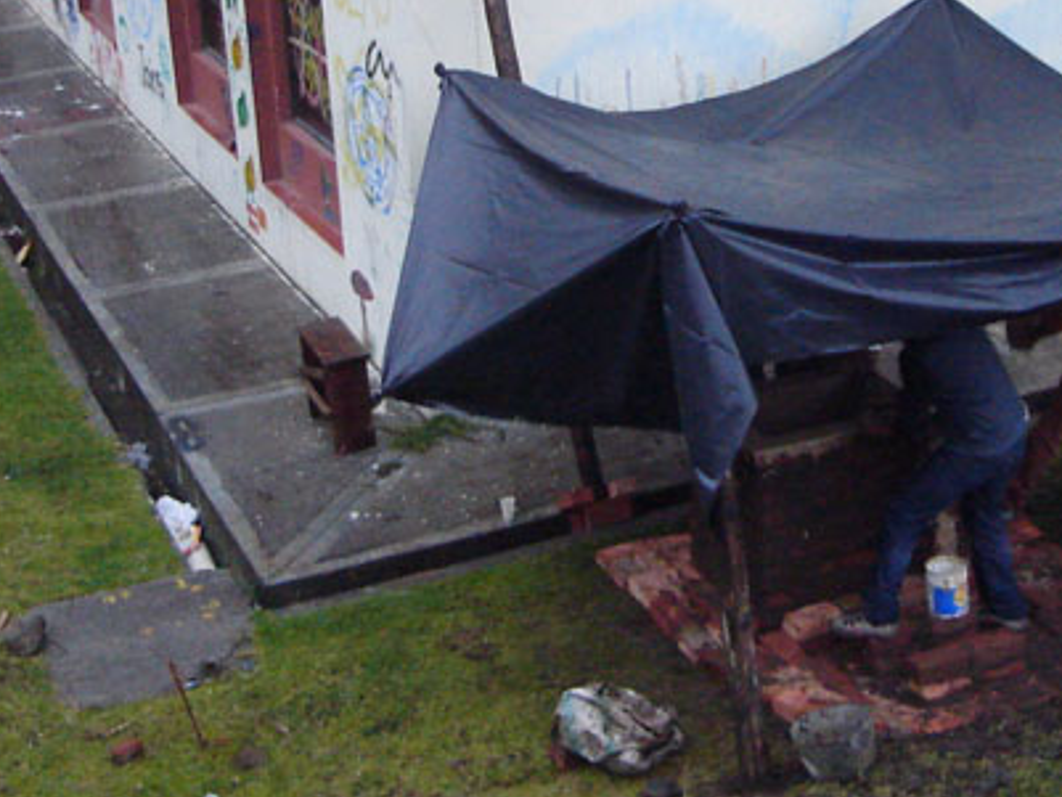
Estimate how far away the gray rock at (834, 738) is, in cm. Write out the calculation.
Endpoints: (790, 742), (877, 742)
True size ≈ 29.3 cm
Apparent size = 877 - 790 = 87 px
Focal length ≈ 1870 px
Distance from the camera = focal length × true size / apparent size = 1870 × 29.3 / 87 = 629.8 cm
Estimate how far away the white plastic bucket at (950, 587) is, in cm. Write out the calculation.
Endpoints: (945, 553), (949, 621)
True size ≈ 25.7 cm
Apparent size = √((949 - 945)² + (621 - 553)²) = 68 px
Distance from the camera = focal length × true size / apparent size = 1870 × 25.7 / 68 = 706.8 cm
